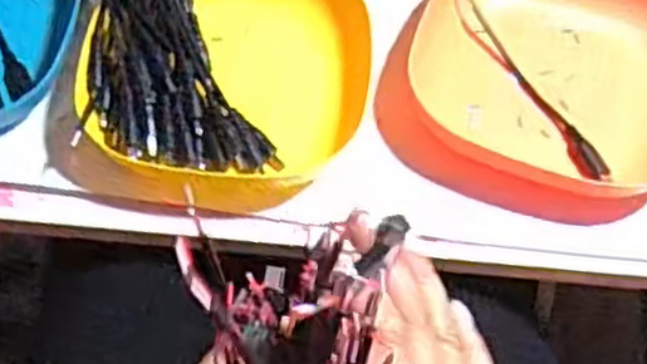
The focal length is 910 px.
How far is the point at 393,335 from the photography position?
32.7 cm

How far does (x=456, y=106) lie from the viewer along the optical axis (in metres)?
0.46

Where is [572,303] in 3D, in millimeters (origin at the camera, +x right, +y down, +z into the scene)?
(204, 102, 789)

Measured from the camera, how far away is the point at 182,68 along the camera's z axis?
445 millimetres

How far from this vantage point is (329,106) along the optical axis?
462 millimetres

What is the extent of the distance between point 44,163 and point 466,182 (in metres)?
0.21

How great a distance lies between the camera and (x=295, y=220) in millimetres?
438

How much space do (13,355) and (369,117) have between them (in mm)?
538

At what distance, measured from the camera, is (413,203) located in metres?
0.45

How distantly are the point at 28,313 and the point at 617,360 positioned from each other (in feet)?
1.74

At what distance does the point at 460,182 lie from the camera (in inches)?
17.95

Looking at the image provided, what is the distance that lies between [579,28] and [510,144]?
0.08 m

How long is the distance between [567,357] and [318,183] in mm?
422

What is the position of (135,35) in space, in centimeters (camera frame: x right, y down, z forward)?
(-9.4, -7.3, 44.8)

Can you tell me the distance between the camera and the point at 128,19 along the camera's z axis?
1.479ft

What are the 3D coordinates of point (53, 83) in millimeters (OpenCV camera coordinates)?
(-138, -51, 454)

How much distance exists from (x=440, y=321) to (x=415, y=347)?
0.02 metres

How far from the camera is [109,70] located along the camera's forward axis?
0.44 m
